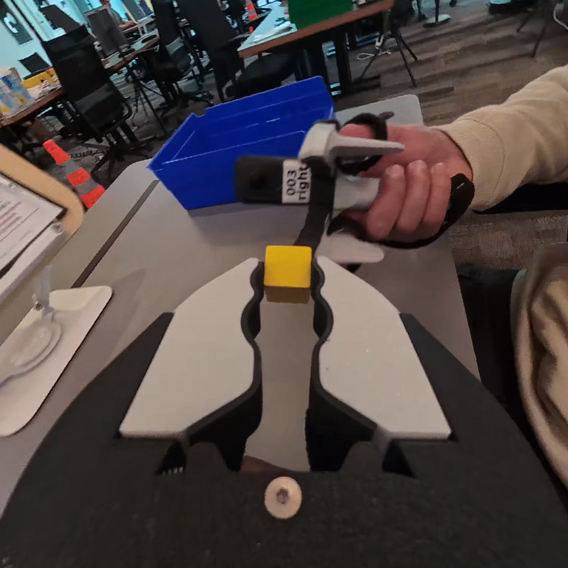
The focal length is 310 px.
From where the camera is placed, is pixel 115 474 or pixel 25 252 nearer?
pixel 115 474

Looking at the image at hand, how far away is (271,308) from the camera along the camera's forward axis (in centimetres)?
37.2

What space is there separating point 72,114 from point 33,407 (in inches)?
129.32

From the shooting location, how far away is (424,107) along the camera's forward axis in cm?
206.6

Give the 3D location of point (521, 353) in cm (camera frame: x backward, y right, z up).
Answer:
(-35.6, 27.7, -8.1)

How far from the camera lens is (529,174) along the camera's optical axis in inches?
12.55

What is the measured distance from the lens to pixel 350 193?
0.236m

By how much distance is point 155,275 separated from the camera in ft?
1.613

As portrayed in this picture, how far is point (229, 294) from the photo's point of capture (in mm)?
102

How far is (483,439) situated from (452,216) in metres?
0.220

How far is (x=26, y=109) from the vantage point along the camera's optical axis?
214.7 centimetres

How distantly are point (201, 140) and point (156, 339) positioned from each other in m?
0.677

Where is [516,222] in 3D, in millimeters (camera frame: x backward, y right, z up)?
(-1246, 951, 254)

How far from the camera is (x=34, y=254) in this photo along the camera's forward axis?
1.184ft

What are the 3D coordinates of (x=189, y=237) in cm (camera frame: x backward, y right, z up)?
(-53.3, -16.4, 8.1)

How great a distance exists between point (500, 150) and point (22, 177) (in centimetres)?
55.6

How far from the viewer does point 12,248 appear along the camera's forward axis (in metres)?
0.362

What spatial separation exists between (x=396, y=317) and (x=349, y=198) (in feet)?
0.542

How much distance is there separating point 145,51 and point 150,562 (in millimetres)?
4178
